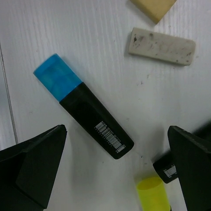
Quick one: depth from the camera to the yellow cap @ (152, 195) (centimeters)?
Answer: 15.6 centimeters from the camera.
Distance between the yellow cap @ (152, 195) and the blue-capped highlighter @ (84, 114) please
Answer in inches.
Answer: It's about 3.8 inches.
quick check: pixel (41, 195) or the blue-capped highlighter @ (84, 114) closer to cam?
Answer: It looks like pixel (41, 195) is nearer.
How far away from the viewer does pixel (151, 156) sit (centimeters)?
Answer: It's roughly 16.6 centimeters from the lens.
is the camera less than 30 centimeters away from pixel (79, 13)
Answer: Yep
